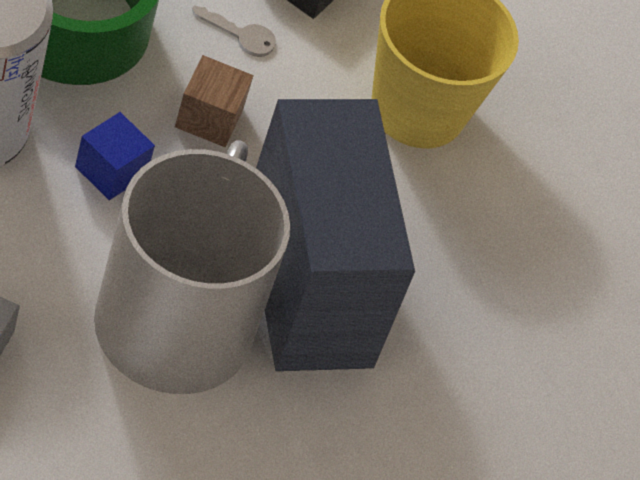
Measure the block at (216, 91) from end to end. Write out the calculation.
Actual size ≈ 4.3 cm
Edges: (199, 136), (227, 65)
Apparent size = √((227 − 199)² + (136 − 65)²) = 76 px
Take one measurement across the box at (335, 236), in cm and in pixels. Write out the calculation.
Actual size ≈ 14.6 cm
Edges: (328, 99), (343, 368)
Apparent size = √((343 − 328)² + (368 − 99)²) = 269 px
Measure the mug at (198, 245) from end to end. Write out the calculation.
Actual size ≈ 13.3 cm
Edges: (161, 391), (222, 153)
Apparent size = √((222 − 161)² + (391 − 153)²) = 246 px
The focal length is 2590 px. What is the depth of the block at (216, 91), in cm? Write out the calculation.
Depth = focal length × actual size ÷ apparent size = 2590 × 4.3 ÷ 76 = 146.5 cm
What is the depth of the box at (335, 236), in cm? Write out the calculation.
Depth = focal length × actual size ÷ apparent size = 2590 × 14.6 ÷ 269 = 140.6 cm
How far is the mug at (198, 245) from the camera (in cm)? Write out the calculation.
Depth = focal length × actual size ÷ apparent size = 2590 × 13.3 ÷ 246 = 140.0 cm
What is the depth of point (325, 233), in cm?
134.4
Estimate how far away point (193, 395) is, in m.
1.386
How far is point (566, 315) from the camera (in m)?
1.469
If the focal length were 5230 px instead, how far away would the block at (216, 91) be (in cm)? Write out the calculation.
Depth = focal length × actual size ÷ apparent size = 5230 × 4.3 ÷ 76 = 295.9 cm
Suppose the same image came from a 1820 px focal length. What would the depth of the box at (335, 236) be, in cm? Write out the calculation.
Depth = focal length × actual size ÷ apparent size = 1820 × 14.6 ÷ 269 = 98.8 cm
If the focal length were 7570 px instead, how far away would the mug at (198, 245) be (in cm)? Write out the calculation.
Depth = focal length × actual size ÷ apparent size = 7570 × 13.3 ÷ 246 = 409.3 cm
